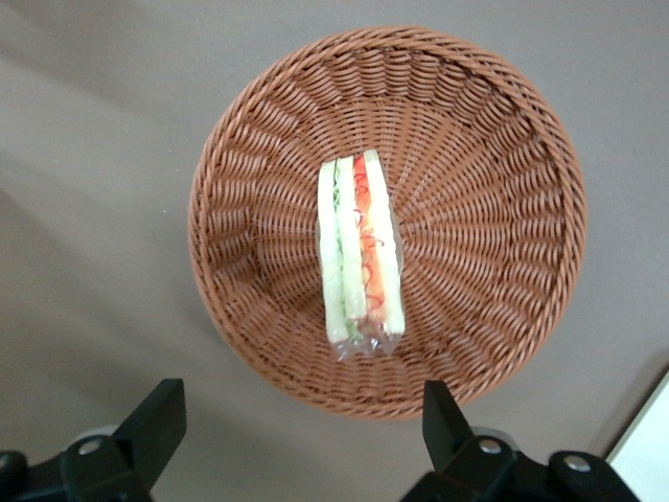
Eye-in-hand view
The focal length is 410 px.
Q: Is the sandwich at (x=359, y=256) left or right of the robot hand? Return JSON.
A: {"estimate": "right"}
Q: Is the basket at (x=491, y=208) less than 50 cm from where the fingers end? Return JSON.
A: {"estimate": true}
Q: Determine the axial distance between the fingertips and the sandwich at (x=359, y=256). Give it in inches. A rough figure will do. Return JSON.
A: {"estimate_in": 4}
